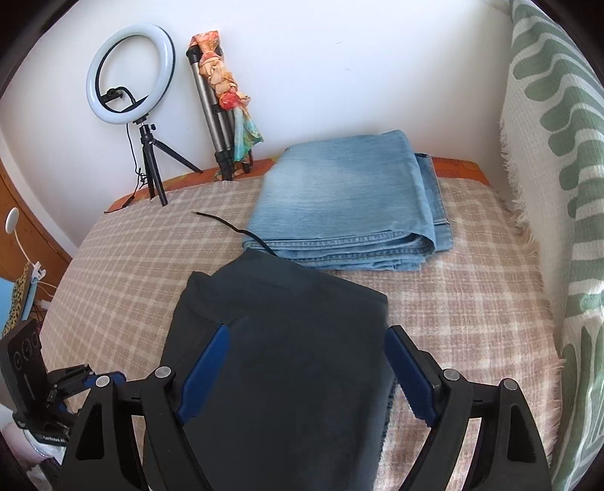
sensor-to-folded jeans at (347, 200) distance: 29.5 cm
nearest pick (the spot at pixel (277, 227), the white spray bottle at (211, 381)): not found
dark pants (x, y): (279, 359)
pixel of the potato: no potato in this image
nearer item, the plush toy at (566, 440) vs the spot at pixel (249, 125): can't see any plush toy
